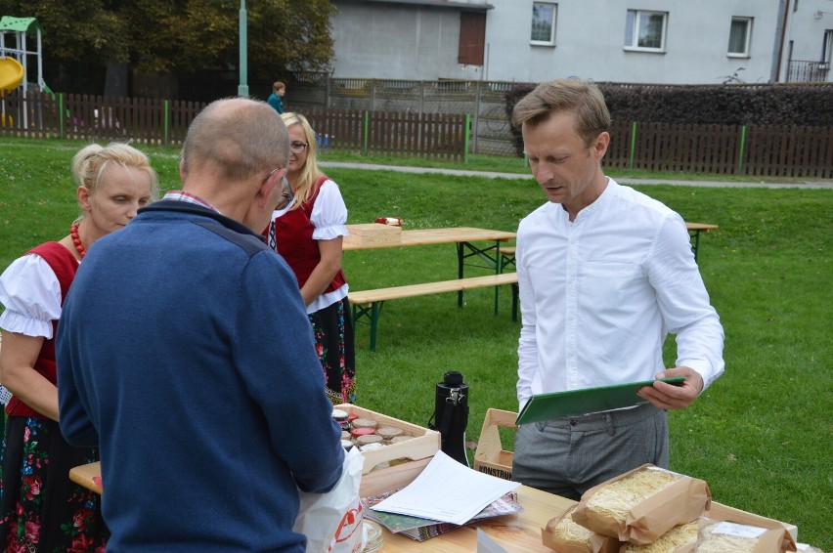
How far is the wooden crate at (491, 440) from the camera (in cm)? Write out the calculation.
Edges: (502, 409), (491, 475)
Real span ≈ 23.8 cm
Apparent span = √((502 − 491)² + (475 − 409)²) = 67 px
Focal length ≈ 850 px
Depth = focal length × real span ÷ apparent span = 850 × 23.8 ÷ 67 = 301.9 cm
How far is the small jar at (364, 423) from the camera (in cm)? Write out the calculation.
Edges: (351, 423), (377, 422)
Real span ≈ 8.1 cm
Apparent span = √((377 − 351)² + (423 − 422)²) = 26 px
Depth = focal length × real span ÷ apparent span = 850 × 8.1 ÷ 26 = 264.8 cm
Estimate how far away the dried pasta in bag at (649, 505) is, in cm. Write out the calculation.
Edges: (587, 529), (703, 480)
Real span ≈ 30.5 cm
Apparent span = √((703 − 587)² + (529 − 480)²) = 126 px
Depth = focal length × real span ÷ apparent span = 850 × 30.5 ÷ 126 = 205.8 cm
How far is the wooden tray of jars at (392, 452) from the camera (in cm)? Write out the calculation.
Edges: (335, 406), (440, 448)
Real span ≈ 34.1 cm
Apparent span = √((440 − 335)² + (448 − 406)²) = 113 px
Depth = focal length × real span ÷ apparent span = 850 × 34.1 ÷ 113 = 256.5 cm
